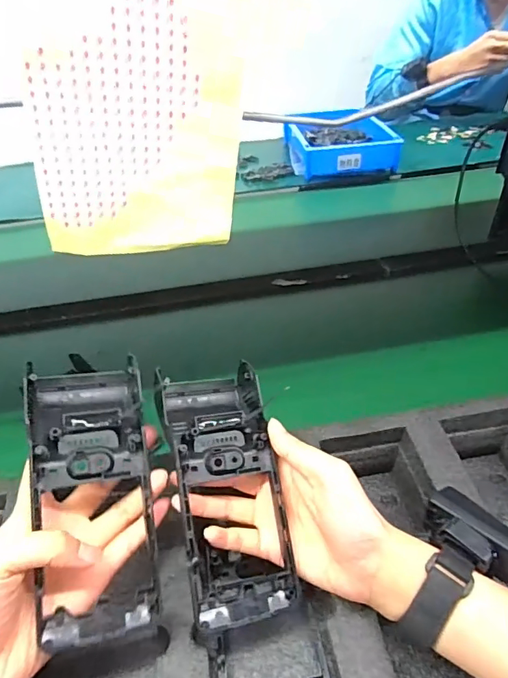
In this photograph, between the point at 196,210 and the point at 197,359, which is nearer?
the point at 196,210

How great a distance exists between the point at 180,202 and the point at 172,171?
0.86 inches

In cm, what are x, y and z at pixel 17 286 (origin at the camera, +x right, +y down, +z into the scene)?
(-47.3, -10.5, 97.9)

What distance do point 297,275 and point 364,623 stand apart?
1.774ft

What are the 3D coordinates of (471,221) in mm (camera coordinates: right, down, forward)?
(369, -198, 816)

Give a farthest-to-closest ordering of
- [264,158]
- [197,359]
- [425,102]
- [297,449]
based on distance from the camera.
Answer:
1. [425,102]
2. [264,158]
3. [197,359]
4. [297,449]

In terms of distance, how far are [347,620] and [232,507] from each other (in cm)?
10.9

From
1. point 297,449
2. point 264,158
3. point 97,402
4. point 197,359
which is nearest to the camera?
point 297,449

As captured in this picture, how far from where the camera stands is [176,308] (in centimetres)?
73.8

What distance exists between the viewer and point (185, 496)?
0.318 metres

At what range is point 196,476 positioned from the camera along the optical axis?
1.087 feet

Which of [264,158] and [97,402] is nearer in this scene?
[97,402]

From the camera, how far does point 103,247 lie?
1.115 feet

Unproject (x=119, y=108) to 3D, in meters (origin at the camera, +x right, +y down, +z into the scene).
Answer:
(-0.078, -0.134, 0.286)

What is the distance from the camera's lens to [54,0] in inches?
9.70

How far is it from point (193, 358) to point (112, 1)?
0.536m

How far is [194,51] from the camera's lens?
0.276 metres

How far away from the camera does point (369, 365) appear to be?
63.9cm

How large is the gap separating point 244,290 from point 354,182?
47.6 centimetres

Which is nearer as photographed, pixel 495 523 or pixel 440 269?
pixel 495 523

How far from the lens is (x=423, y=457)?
41.3 cm

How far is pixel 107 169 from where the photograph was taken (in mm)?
305

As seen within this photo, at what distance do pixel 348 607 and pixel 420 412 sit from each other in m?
0.194
